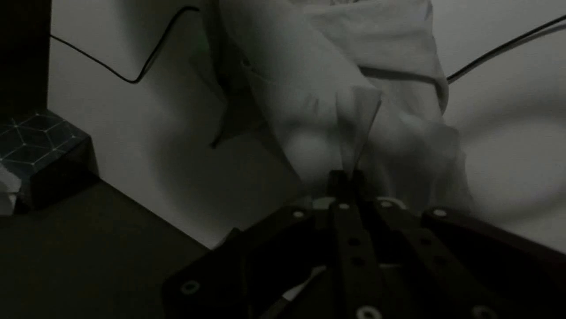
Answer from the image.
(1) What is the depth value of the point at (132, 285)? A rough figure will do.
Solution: 609 mm.
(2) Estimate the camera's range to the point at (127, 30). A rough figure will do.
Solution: 459 mm.
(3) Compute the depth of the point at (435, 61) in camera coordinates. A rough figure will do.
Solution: 339 mm.
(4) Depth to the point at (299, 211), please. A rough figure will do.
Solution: 122 mm.
